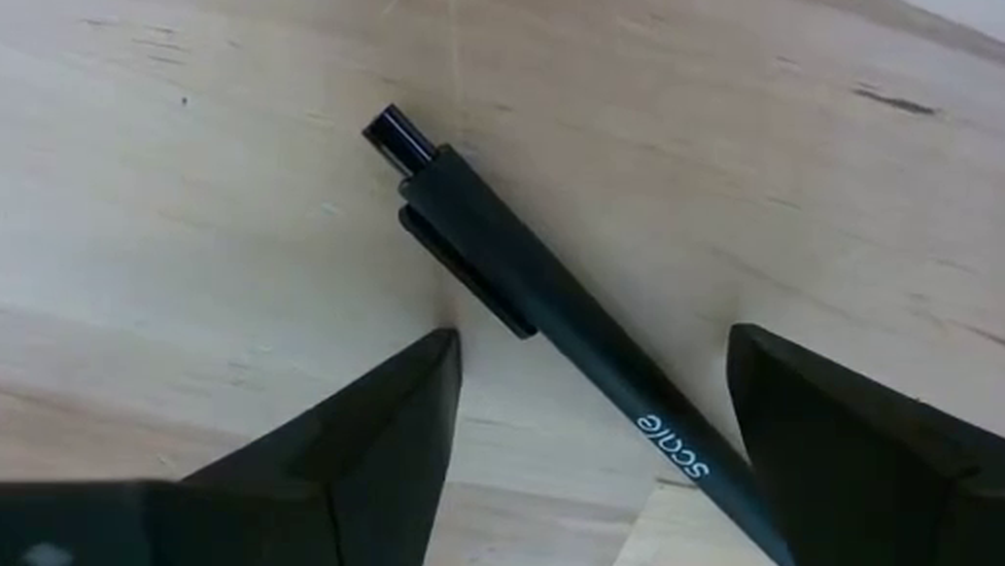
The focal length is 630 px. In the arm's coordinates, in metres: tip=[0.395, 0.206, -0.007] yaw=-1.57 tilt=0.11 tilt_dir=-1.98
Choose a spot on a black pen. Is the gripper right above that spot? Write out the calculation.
Black pen: at (455, 216)
Spot straight below the gripper: (587, 354)
Offset right in the image ~ -0.022 m
Offset up in the image ~ 0.029 m
Image right, in the arm's axes = (cos(yaw), sin(yaw)) = (cos(-1.57), sin(-1.57)) = (0.001, -1.000)
Image up, in the arm's axes = (-sin(yaw), cos(yaw)) = (1.000, 0.001)
Move = offset right * image right + offset up * image up = -0.022 * (0.001, -1.000) + 0.029 * (1.000, 0.001) = (0.029, 0.022) m
Goal = tip + move = (0.395, 0.206) + (0.029, 0.022) = (0.424, 0.228) m
Distance to move = sqrt(0.029**2 + 0.022**2) = 0.036 m
Lined up (within 0.02 m)? 0.036 >= 0.02, so no
